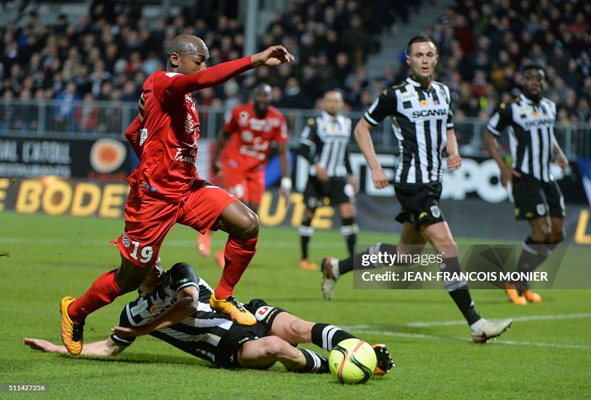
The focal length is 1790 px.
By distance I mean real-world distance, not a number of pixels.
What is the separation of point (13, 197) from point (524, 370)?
96.0ft

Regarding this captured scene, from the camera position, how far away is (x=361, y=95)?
136 ft

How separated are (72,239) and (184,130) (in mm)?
17477

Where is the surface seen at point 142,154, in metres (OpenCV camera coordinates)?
(-1.02, -0.30, 11.92)

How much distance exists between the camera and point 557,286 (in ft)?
75.8

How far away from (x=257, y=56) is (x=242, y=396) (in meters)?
1.96

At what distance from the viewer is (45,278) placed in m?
20.2

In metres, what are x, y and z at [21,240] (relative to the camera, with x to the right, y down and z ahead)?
(-4.30, 0.63, 28.16)

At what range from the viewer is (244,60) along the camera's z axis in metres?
10.2

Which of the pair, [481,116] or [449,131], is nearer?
[449,131]

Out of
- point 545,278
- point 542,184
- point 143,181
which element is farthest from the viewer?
point 545,278

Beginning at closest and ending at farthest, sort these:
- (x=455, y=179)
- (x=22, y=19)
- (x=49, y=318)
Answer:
1. (x=49, y=318)
2. (x=455, y=179)
3. (x=22, y=19)

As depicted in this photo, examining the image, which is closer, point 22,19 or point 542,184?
point 542,184

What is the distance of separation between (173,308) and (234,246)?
1.22 metres

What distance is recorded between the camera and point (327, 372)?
37.2 feet

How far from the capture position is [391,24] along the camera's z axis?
48687 millimetres

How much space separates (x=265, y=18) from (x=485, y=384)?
43043mm

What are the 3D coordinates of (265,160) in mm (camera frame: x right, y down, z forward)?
(-436, -569, 25781)

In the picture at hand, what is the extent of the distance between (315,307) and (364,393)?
7.29m

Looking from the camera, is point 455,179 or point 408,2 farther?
point 408,2

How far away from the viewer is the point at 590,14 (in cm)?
4087

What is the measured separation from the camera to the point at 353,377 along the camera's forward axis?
416 inches

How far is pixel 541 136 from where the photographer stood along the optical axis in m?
19.4
